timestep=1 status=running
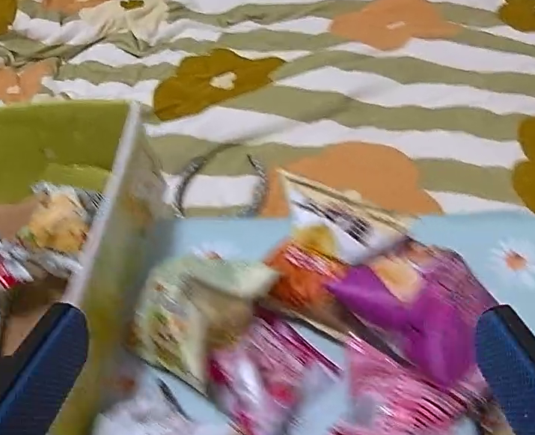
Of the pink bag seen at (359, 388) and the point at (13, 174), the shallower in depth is the pink bag seen at (359, 388).
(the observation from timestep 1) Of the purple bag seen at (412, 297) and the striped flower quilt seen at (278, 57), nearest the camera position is the purple bag.
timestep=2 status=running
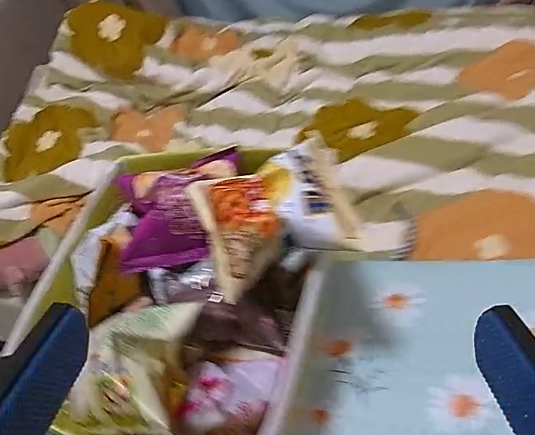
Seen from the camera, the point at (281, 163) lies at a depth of 33.9 centimeters.
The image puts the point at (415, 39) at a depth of 105.9 centimeters.
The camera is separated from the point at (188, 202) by 39.3 centimeters.
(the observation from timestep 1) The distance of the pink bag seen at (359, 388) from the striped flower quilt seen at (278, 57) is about 76.3 centimeters.
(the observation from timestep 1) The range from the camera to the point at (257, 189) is 71.2 centimeters.
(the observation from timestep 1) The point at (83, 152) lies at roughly 45.0 centimeters from the camera.
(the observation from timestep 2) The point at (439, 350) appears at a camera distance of 40.2 centimeters.
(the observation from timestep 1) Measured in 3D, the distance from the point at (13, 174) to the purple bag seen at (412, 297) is 43.8 centimeters.
